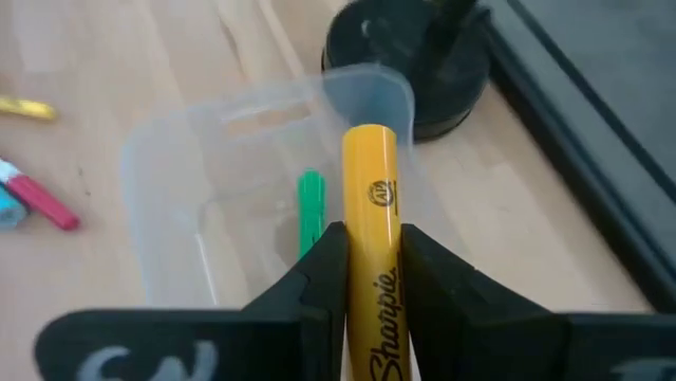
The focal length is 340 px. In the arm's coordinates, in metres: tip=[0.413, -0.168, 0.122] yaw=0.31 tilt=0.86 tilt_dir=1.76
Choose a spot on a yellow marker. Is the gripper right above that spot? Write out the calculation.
Yellow marker: pixel (370, 191)
Spot straight below the gripper: (369, 249)
Gap right in the picture ≈ -0.004 m
Gap up in the picture ≈ 0.012 m
Picture right, in the arm's axes = (cos(yaw), sin(yaw)) = (cos(0.31), sin(0.31)) = (0.952, 0.305)
Picture up, in the arm's axes = (-sin(yaw), cos(yaw)) = (-0.305, 0.952)
Move = gap right · picture right + gap up · picture up = -0.004 · (0.952, 0.305) + 0.012 · (-0.305, 0.952) = (-0.007, 0.010) m
Target = tip + move = (0.413, -0.168) + (-0.007, 0.010) = (0.406, -0.158) m
Distance to move = √((-0.007)² + 0.010²) = 0.012 m
Lined up (within 0.02 m)? 0.012 < 0.02, so yes
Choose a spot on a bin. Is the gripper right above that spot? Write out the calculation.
Bin: pixel (170, 159)
Spot straight below the gripper: (369, 249)
Gap right in the picture ≈ -0.111 m
Gap up in the picture ≈ 0.094 m
Picture right, in the arm's axes = (cos(yaw), sin(yaw)) = (cos(0.31), sin(0.31)) = (0.952, 0.305)
Picture up, in the arm's axes = (-sin(yaw), cos(yaw)) = (-0.305, 0.952)
Move = gap right · picture right + gap up · picture up = -0.111 · (0.952, 0.305) + 0.094 · (-0.305, 0.952) = (-0.134, 0.056) m
Target = tip + move = (0.413, -0.168) + (-0.134, 0.056) = (0.279, -0.112) m
Distance to move = √((-0.134)² + 0.056²) = 0.145 m
Lined up (within 0.02 m)? 0.145 ≥ 0.02, so no
